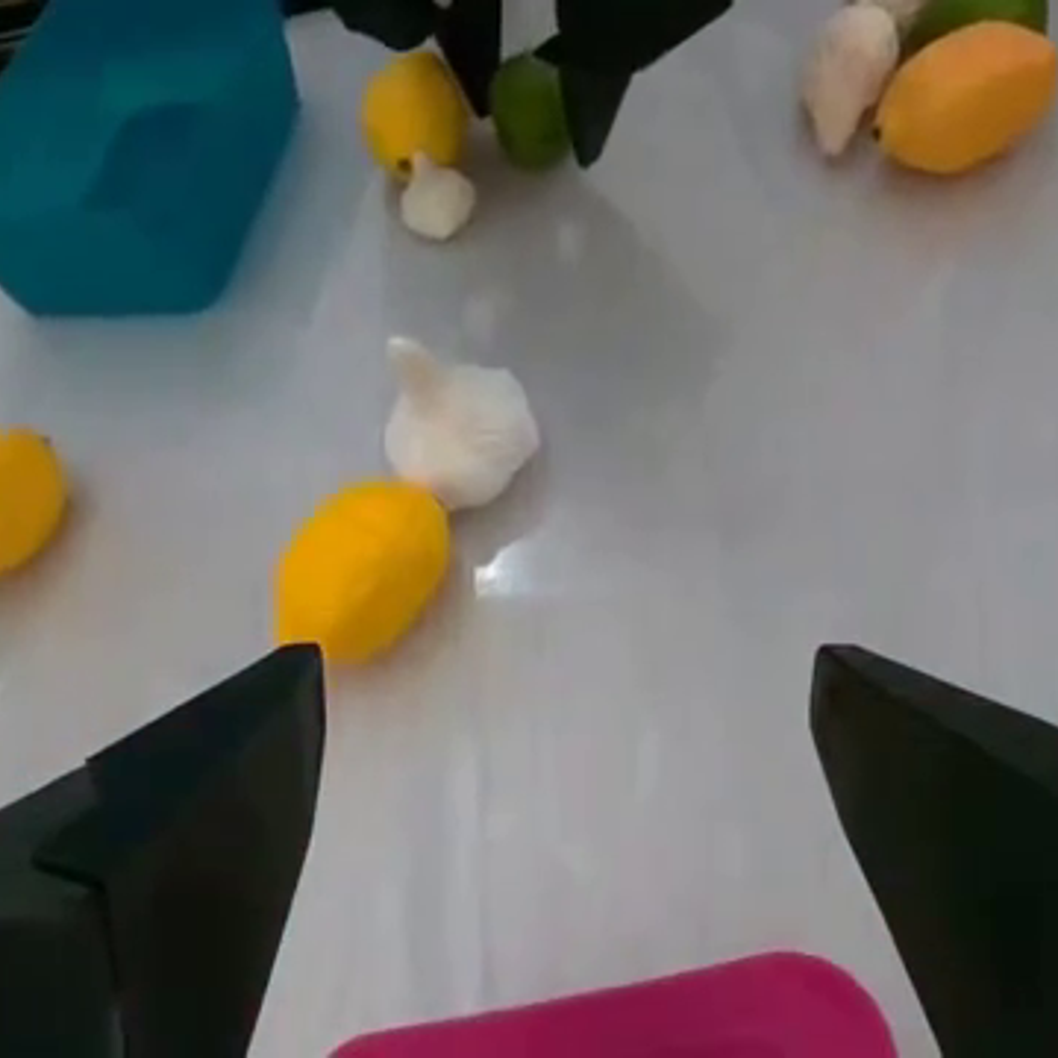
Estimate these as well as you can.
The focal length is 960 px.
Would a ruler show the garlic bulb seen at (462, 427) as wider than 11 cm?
no
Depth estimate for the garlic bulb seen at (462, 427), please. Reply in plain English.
Somewhere near 33 cm.
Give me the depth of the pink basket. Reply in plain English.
21 cm or so.
